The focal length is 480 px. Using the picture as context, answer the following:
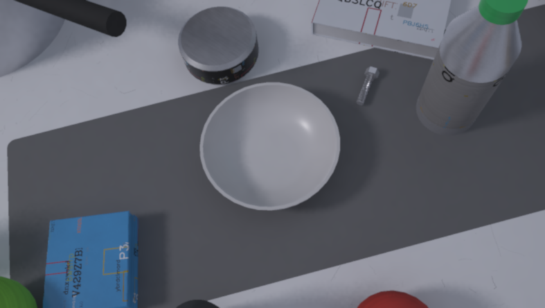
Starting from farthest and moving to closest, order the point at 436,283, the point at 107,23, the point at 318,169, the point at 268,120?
the point at 268,120
the point at 318,169
the point at 436,283
the point at 107,23

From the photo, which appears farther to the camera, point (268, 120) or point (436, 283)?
point (268, 120)

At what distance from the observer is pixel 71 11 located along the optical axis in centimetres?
40.8

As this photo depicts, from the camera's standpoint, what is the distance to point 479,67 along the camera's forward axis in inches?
14.75

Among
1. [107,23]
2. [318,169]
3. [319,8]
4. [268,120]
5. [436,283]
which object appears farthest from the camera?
[319,8]

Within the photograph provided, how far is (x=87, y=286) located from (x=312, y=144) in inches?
9.72

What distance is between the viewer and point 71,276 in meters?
0.426

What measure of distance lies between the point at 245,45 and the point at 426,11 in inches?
7.89

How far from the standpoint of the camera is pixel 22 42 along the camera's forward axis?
1.747 ft

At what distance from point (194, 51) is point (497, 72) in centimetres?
29.3

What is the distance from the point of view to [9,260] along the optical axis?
464mm

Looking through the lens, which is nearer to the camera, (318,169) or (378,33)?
(318,169)

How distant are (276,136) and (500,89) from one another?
239 mm

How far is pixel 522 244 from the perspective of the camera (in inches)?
17.09

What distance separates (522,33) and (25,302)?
1.836 ft

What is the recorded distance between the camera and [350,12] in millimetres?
525

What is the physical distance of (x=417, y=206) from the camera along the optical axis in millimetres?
455

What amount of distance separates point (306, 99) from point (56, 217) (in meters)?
0.276

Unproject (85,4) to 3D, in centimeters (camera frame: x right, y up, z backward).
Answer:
(-15.8, 12.7, -40.4)

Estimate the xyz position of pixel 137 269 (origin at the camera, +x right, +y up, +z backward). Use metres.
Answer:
(-0.127, -0.109, -0.450)

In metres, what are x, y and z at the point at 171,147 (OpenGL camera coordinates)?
(-0.105, 0.007, -0.500)

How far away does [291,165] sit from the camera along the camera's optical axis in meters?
0.477
